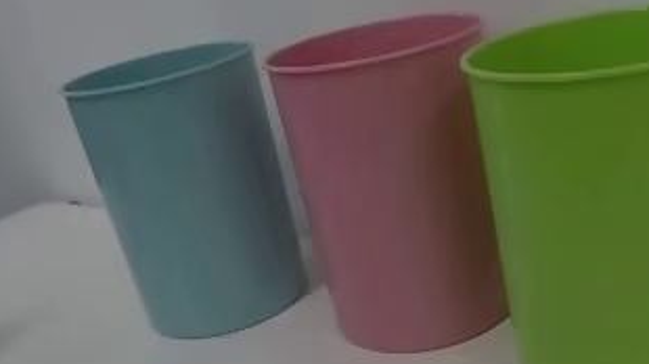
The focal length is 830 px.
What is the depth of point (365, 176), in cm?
53.8
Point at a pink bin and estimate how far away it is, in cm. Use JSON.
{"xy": [386, 147], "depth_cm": 52.3}
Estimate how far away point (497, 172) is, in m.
0.44
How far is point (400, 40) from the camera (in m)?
0.63
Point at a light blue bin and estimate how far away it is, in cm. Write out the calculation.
Location: (191, 174)
Endpoints: (111, 214), (279, 169)
Span in pixels = sqrt((279 - 111)^2 + (214 - 169)^2) = 174 px
Actual span: about 14.0 cm
Depth = focal length * actual span / span in pixels = 830 * 14.0 / 174 = 66.8 cm
